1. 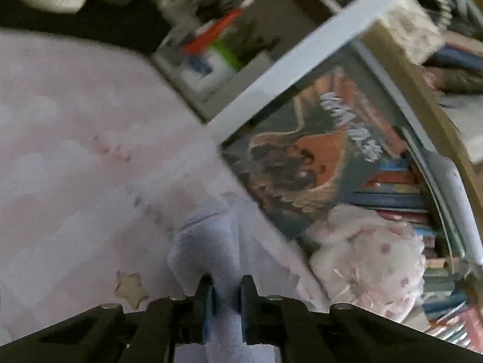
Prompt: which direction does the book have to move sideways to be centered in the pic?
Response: left

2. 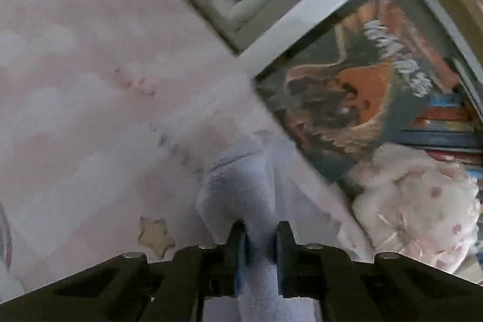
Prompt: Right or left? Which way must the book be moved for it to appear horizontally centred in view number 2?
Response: left

